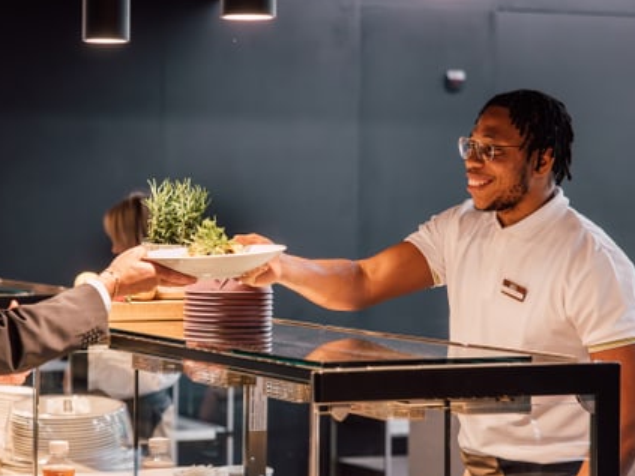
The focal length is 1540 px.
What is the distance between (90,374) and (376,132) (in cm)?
543

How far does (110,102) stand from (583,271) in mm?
5550

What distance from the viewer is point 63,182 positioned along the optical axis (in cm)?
812

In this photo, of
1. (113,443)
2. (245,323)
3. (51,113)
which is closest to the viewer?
(245,323)

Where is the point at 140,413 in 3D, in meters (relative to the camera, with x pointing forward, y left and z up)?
(3.05, 0.35, -0.35)

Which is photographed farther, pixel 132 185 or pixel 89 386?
pixel 132 185

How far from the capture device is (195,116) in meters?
8.30

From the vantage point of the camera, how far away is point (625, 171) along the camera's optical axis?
8.89 meters

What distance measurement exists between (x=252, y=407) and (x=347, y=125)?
5.61m

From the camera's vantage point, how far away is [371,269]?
139 inches

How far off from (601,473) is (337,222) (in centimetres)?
622

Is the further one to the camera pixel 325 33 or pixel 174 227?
pixel 325 33

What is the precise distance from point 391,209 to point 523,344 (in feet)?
18.1

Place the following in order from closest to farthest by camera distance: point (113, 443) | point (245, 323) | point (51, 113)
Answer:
point (245, 323), point (113, 443), point (51, 113)

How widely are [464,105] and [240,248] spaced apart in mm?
6214

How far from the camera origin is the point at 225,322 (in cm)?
256

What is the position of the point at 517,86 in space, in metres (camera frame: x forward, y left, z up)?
(8.67, -1.12, 0.85)

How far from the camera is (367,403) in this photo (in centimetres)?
211

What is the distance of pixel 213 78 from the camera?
8.34 m

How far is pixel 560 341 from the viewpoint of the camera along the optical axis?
301cm

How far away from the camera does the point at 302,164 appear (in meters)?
8.41

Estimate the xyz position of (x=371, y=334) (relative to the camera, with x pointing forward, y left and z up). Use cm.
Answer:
(260, -9, -16)
